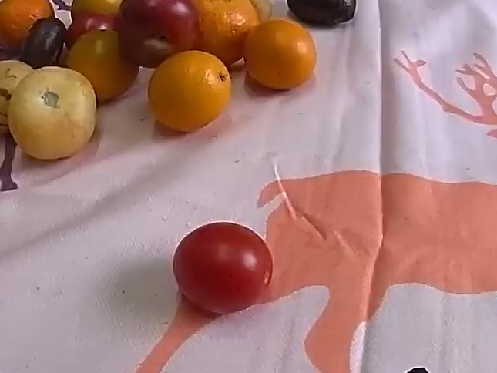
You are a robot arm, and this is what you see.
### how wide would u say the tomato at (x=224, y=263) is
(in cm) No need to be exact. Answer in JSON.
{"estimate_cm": 3}

